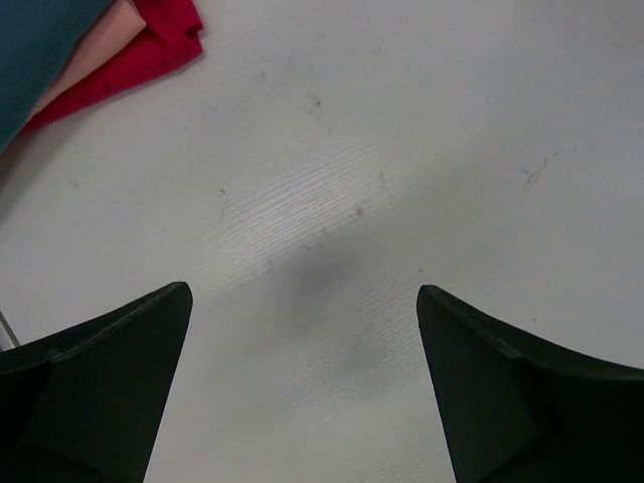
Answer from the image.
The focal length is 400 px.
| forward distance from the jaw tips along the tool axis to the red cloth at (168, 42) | 19.4cm |
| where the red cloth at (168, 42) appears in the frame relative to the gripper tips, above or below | above |
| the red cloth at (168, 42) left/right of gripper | left |
